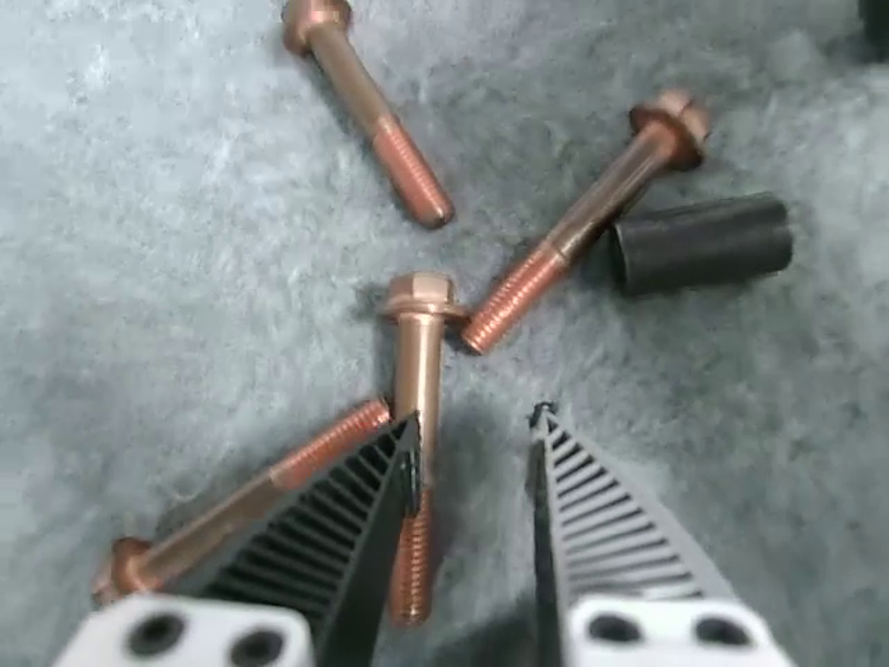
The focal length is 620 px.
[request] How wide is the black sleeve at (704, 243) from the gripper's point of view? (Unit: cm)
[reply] Approx. 1.8 centimetres.
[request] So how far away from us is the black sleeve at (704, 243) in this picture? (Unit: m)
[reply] Approx. 0.133 metres.
